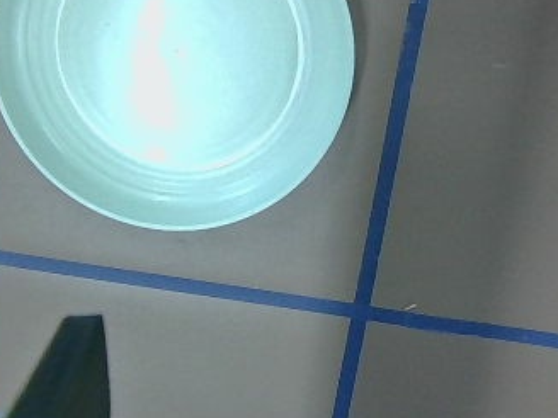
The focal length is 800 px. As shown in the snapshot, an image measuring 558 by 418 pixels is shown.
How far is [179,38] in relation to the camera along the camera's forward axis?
0.43 m

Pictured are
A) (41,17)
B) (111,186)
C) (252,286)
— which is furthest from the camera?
(252,286)

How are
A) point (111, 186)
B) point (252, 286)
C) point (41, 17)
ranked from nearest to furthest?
point (41, 17), point (111, 186), point (252, 286)

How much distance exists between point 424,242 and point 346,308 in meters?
0.06

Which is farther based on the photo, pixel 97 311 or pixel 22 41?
pixel 97 311

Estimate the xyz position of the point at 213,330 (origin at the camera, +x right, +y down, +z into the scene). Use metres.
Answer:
(-0.041, 0.076, 0.507)

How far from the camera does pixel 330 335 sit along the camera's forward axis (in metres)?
0.50

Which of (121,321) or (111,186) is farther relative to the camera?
(121,321)

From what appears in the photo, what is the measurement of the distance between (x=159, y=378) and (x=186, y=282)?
0.231 ft

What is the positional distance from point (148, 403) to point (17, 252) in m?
0.13

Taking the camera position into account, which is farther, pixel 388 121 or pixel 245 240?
pixel 245 240

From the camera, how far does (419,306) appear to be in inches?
19.40

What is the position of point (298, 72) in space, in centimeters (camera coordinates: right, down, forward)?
(1.1, -7.5, 43.3)

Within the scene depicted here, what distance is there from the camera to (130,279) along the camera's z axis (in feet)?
1.63

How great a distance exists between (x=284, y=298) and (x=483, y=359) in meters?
0.13

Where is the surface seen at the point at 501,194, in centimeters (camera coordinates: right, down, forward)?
(12.9, -0.8, 46.3)

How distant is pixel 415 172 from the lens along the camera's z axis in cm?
46.1

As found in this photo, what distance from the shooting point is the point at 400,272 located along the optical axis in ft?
1.59

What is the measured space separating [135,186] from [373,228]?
0.465ft

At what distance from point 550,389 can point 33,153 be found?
0.34 metres

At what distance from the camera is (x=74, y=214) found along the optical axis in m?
0.48

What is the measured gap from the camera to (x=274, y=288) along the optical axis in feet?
1.62

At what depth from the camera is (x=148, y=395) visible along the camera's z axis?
0.53 meters
